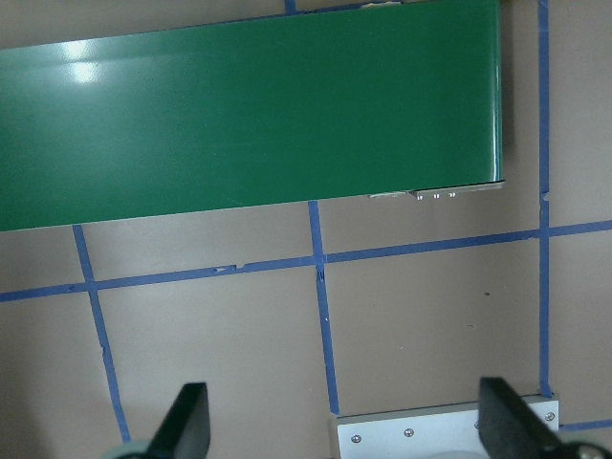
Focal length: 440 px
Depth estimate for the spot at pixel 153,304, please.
480 millimeters.
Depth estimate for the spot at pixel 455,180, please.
380 millimeters.
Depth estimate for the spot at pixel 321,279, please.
474 millimeters.
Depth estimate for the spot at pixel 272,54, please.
361 millimeters.
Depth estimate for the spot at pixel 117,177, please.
380 millimeters.
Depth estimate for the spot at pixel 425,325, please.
486 millimeters.
